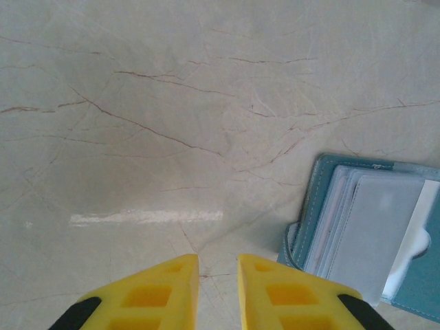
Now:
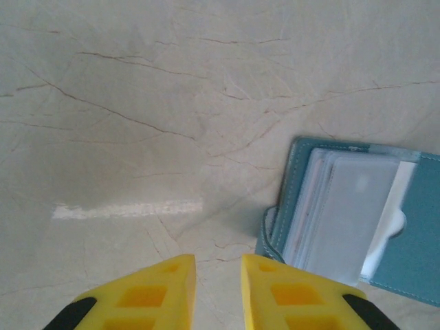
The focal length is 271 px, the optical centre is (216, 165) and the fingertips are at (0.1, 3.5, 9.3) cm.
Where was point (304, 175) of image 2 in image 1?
[327, 192]
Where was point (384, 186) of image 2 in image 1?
[408, 205]
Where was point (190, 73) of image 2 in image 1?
[218, 91]
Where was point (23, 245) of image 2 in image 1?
[54, 252]
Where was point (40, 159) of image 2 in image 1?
[75, 171]
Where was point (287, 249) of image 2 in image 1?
[308, 266]
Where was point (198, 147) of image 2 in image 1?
[224, 162]
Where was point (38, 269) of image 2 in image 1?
[66, 277]
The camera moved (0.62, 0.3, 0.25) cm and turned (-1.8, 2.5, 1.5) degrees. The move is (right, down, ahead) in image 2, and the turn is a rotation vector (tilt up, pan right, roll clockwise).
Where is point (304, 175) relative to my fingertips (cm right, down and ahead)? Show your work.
Match in image 1: (327, 192)
Lens distortion: small
Without the rotation = (327, 192) rotated by (1.8, -2.5, -1.5) degrees = (314, 180)
Shift in x = 314 - 304 = 10 px
Pixels from centre = 314 - 216 = 98 px
Depth = (focal length × move right - pixels from centre × move ahead) / shift = (271 × 0.62 - 98 × 0.25) / 10 = (168.02 - 24.5) / 10 = 143.52 / 10 = 14.4 cm
Right of the camera = (x - centre x) × depth / focal length = (304 - 216) × 14.4 / 271 = 4.7 cm
Down from the camera = (y - centre y) × depth / focal length = (175 - 165) × 14.4 / 271 = 0.5 cm
Offset = (right, down, depth) - fingertips = (4.7, 0.5, 14.4) - (0.1, 3.5, 9.3) = (4.6, -3.0, 5.1) cm
If I closed now, would that point be between the fingertips? no
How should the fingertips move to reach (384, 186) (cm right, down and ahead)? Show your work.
Match in image 1: (408, 205)
Lens distortion: small
Without the rotation = (408, 205) rotated by (1.8, -2.5, -1.5) degrees = (391, 191)
Shift in x = 391 - 384 = 7 px, too small to triangulate
Depth by eye ≈ 16.8 cm
Right of the camera ≈ 10.6 cm
Down from the camera ≈ 1.3 cm
Offset = (right, down, depth) - fingertips = (10.6, 1.3, 16.8) - (0.1, 3.5, 9.3) = (10.5, -2.2, 7.5) cm
If I closed now, would that point be between the fingertips? no
